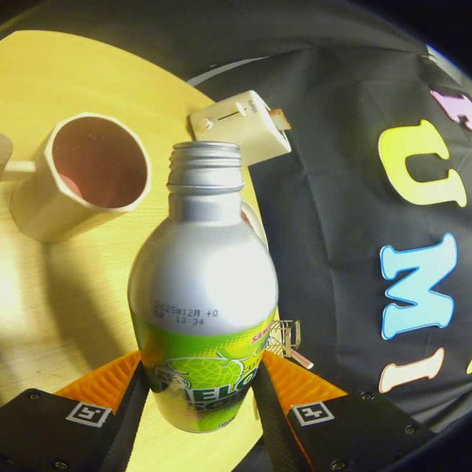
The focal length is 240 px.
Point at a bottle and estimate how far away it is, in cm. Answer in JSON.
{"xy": [203, 284], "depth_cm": 7.8}
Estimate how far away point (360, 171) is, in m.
0.558
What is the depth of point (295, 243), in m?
0.697
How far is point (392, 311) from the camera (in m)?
0.536
